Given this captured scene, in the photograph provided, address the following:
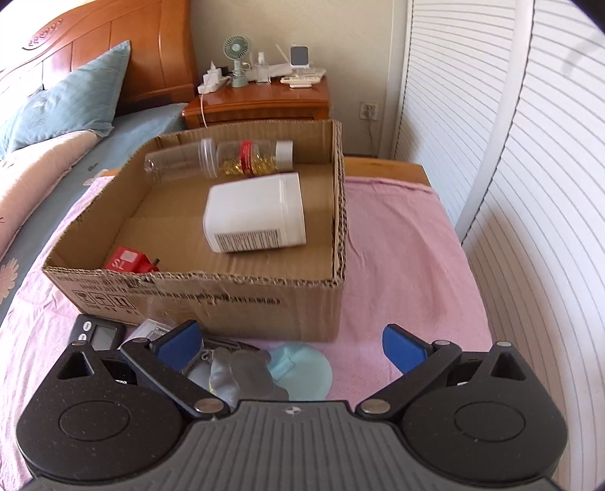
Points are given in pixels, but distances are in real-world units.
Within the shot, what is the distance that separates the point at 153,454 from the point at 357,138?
4.530 ft

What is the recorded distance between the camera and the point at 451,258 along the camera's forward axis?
10.05 inches

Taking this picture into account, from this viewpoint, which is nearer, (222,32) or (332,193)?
(332,193)

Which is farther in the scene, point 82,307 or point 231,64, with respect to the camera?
point 231,64

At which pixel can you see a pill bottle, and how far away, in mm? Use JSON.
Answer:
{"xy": [253, 158], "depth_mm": 312}

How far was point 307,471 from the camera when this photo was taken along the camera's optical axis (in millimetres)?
38

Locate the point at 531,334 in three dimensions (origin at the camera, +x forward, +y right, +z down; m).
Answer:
(0.306, 0.364, 0.116)

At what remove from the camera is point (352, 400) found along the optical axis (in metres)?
0.18

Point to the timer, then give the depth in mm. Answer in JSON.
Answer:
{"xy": [100, 334], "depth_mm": 208}

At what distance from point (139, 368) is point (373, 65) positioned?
128.4cm

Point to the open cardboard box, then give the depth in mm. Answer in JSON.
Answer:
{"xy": [212, 302], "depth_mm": 171}

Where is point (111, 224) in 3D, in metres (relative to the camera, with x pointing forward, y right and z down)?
(0.268, -0.206, -0.039)

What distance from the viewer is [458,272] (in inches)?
9.56

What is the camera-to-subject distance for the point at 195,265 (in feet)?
0.81

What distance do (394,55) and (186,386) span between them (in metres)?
1.28

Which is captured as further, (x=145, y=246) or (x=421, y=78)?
(x=421, y=78)

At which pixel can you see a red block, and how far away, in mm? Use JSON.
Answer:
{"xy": [131, 260], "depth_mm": 220}

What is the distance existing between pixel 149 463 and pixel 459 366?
0.297 feet

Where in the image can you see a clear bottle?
(182, 162)

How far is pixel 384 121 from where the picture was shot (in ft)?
3.73

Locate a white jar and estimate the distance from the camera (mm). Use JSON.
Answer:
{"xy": [257, 216], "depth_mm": 221}

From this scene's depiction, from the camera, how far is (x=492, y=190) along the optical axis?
42.9cm

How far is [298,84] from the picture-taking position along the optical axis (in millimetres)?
838
